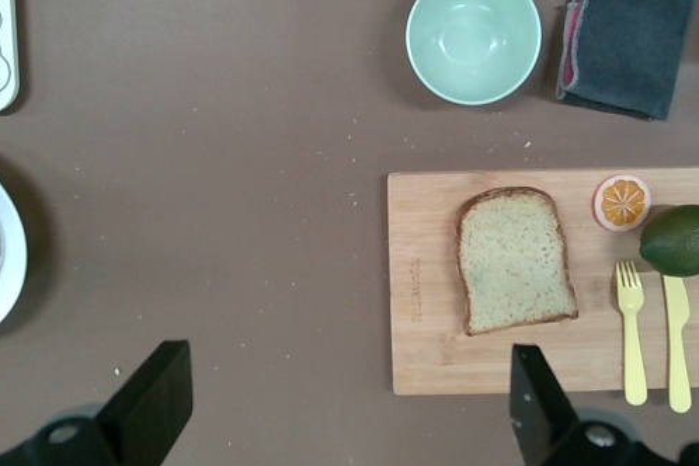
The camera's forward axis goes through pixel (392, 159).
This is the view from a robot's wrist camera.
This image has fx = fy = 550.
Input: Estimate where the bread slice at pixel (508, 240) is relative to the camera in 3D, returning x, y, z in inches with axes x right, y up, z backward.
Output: (4.6, -3.2, -21.6)
